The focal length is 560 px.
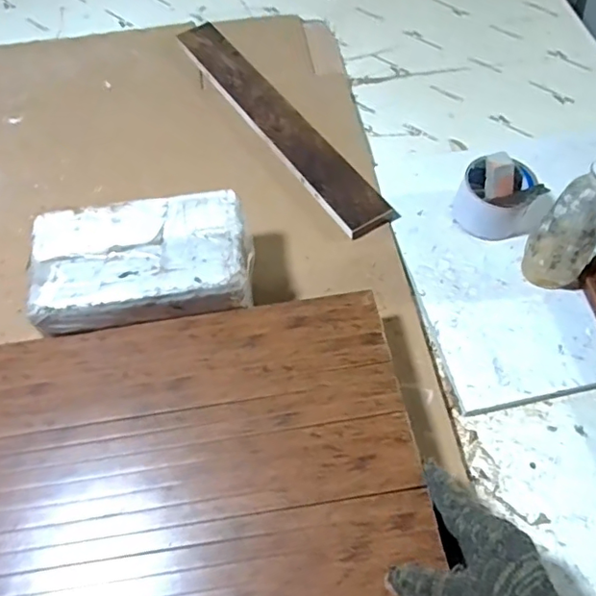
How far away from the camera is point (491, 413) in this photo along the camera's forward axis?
546mm

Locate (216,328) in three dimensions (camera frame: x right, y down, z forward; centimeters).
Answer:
(-7.6, 2.8, 52.0)

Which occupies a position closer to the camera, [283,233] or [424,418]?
[424,418]

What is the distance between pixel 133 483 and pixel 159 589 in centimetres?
8.2

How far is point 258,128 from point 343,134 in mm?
113

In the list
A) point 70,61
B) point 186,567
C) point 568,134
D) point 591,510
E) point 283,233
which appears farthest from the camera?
point 70,61

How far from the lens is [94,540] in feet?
1.398

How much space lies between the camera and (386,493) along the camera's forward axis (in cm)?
43.4

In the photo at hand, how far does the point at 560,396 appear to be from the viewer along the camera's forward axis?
0.548 metres

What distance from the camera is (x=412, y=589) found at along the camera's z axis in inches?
14.67

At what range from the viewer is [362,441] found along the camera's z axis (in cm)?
45.7

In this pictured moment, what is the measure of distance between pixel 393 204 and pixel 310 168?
4.32 inches

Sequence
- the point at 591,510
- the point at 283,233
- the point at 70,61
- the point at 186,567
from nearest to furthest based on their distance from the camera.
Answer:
the point at 186,567 → the point at 591,510 → the point at 283,233 → the point at 70,61

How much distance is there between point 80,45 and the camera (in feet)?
2.756

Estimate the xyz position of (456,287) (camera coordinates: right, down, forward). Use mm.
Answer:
(174, -11, 612)

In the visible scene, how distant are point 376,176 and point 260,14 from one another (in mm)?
396

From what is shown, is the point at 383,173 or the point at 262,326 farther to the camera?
the point at 383,173

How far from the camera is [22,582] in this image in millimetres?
412

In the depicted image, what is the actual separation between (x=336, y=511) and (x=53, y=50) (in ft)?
2.571

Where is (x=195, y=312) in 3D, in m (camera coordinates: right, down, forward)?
(-0.096, 0.014, 0.520)

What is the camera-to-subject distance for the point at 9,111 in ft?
2.547

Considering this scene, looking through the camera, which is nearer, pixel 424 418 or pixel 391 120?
pixel 424 418

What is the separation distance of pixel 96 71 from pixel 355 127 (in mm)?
386
